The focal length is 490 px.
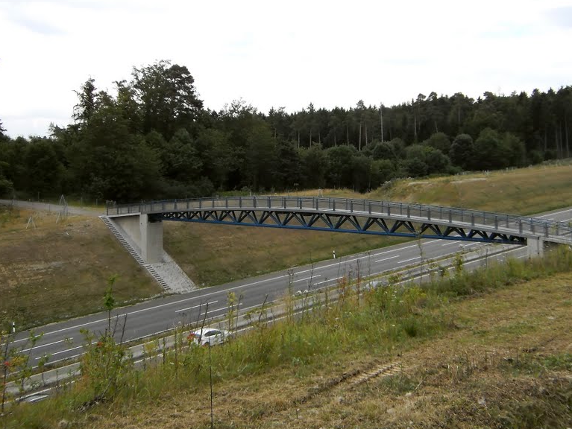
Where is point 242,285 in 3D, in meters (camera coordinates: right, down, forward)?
(-3.14, 5.05, 34.94)

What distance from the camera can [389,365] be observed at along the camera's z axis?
5.95 m

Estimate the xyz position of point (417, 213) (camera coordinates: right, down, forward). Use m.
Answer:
(7.42, -0.08, 27.69)

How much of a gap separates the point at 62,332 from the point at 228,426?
80.7ft

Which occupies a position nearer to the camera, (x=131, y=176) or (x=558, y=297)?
(x=558, y=297)

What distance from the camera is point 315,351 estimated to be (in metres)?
6.71

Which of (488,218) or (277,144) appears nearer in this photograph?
(488,218)

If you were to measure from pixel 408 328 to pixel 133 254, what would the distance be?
34.5 metres

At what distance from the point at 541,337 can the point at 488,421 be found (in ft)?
8.41

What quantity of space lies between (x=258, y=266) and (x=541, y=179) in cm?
3879

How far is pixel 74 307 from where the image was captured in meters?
30.6

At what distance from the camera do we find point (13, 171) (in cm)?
5326

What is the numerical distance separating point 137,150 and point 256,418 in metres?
49.1

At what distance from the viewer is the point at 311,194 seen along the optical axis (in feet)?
211

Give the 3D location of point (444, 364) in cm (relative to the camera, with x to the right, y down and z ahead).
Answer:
(181, 171, 565)

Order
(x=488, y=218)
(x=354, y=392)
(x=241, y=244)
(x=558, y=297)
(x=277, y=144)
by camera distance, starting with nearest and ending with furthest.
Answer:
(x=354, y=392) → (x=558, y=297) → (x=488, y=218) → (x=241, y=244) → (x=277, y=144)

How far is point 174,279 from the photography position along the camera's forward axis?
3659 cm

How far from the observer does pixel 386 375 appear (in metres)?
5.60

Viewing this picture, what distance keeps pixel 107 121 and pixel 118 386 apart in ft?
157

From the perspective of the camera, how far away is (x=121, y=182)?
48.6 meters

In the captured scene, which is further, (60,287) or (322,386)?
(60,287)

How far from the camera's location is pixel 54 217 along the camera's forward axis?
42.8 meters

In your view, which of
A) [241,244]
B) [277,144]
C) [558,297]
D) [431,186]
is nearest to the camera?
[558,297]
